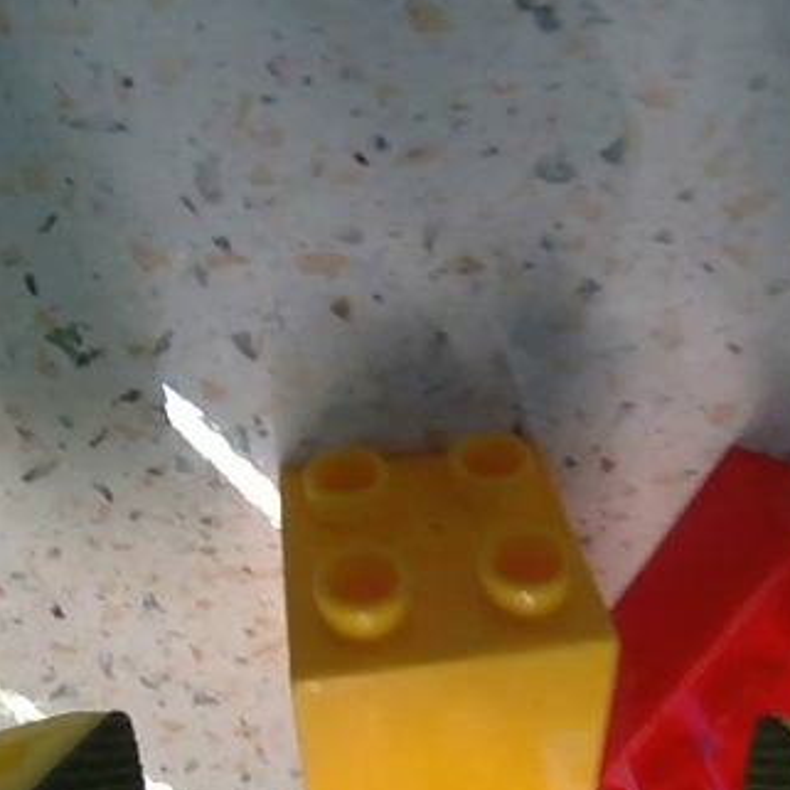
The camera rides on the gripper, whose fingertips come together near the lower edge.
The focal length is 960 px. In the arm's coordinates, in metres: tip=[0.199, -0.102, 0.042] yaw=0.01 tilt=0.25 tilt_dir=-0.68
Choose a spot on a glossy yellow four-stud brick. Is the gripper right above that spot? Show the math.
Glossy yellow four-stud brick: pixel (441, 636)
Going straight down, the gripper lands at: (436, 741)
Offset right in the image ≈ 0.001 m
Offset up in the image ≈ 0.012 m
Image right, in the arm's axes = (cos(yaw), sin(yaw)) = (cos(0.01), sin(0.01)) = (1.000, 0.010)
Image up, in the arm's axes = (-sin(yaw), cos(yaw)) = (-0.010, 1.000)
Move = offset right × image right + offset up × image up = 0.001 × (1.000, 0.010) + 0.012 × (-0.010, 1.000) = (0.001, 0.012) m
Goal = tip + move = (0.199, -0.102) + (0.001, 0.012) = (0.200, -0.090) m
Length of the move = √(0.001² + 0.012²) = 0.012 m
Lined up (within 0.02 m)? 0.012 < 0.02, so yes
